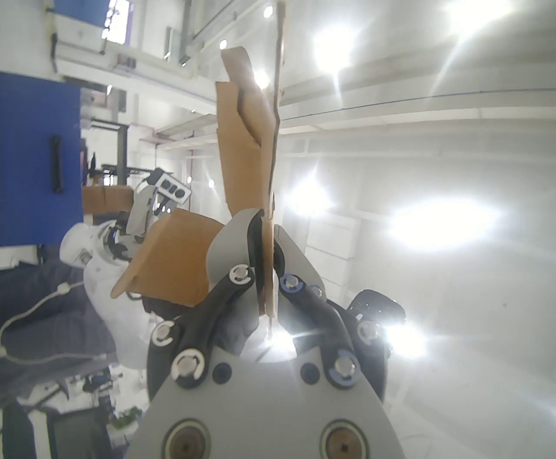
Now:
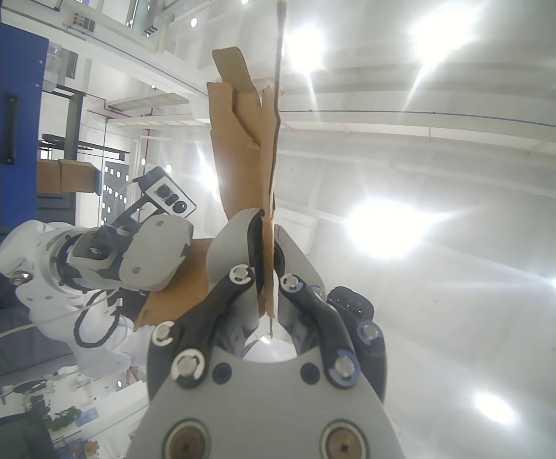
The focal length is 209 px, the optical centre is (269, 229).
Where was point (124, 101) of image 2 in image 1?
[169, 128]
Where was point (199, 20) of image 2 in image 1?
[228, 41]
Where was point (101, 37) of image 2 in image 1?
[143, 72]
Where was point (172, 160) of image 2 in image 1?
[214, 175]
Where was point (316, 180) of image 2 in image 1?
[355, 179]
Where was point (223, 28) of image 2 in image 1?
[250, 45]
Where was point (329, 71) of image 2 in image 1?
[358, 67]
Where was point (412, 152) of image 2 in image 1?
[462, 137]
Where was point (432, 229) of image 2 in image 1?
[495, 222]
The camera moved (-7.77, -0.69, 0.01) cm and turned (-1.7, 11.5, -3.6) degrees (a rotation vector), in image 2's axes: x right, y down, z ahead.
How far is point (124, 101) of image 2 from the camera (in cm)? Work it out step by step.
Match in image 1: (169, 128)
Lens distortion: too large to triangulate
Depth by eye ≈ 609.5 cm
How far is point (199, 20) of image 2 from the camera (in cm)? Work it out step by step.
Match in image 1: (228, 41)
Lens distortion: too large to triangulate
Depth by eye ≈ 466.9 cm
